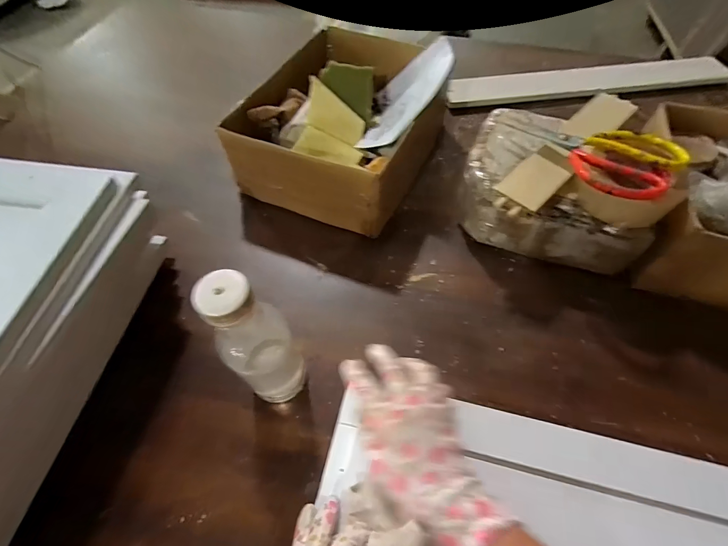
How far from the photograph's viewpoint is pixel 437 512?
0.26 m

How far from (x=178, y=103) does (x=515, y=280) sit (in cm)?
113.9

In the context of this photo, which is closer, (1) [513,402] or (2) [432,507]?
(2) [432,507]

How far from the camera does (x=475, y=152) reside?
1.582ft

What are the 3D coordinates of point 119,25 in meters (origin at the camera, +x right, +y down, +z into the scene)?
(-0.628, -0.636, 0.923)

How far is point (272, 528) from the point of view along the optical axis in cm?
34.5

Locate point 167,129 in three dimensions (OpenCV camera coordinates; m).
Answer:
(-0.603, -0.440, 1.099)

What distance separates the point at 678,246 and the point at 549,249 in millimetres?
130

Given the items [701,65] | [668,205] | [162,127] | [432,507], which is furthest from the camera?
[162,127]

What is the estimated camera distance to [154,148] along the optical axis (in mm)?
1051

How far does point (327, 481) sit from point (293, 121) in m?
0.46

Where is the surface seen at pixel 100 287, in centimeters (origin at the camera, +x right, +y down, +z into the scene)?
(-26.1, 1.4, 35.6)

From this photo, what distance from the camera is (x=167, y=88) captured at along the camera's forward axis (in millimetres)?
1076

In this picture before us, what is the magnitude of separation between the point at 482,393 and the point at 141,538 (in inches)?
14.66

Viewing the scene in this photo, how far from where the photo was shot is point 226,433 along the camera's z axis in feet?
1.26

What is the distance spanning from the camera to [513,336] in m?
0.44

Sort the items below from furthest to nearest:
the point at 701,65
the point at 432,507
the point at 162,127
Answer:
the point at 162,127
the point at 701,65
the point at 432,507

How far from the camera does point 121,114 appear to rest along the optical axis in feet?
3.17

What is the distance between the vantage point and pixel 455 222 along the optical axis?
0.54 m

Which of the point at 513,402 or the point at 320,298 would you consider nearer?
the point at 513,402

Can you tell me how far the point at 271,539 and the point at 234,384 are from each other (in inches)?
6.03

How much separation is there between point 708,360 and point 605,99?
14.32 inches
